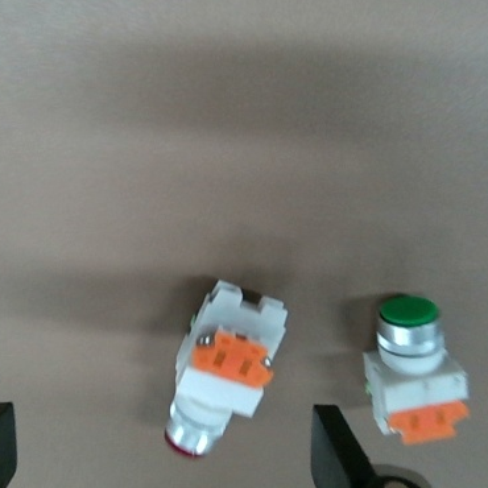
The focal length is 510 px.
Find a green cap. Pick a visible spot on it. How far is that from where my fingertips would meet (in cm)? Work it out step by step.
Where the fingertips would meet: pixel (163, 433), depth ≈ 16.4 cm
Green cap: pixel (400, 310), depth ≈ 23.2 cm
Forward = object depth − fingertip depth = 23.2 − 16.4 = 6.8 cm
Right of the fingertips ≈ 10.3 cm
Down from the fingertips ≈ -3.0 cm
Straight-line distance = √(forward² + right² + down²) = √(6.8² + 10.3² + (-3.0)²) = 12.7 cm
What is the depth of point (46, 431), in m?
0.264
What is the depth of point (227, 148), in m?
0.218
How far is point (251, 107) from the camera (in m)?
0.213
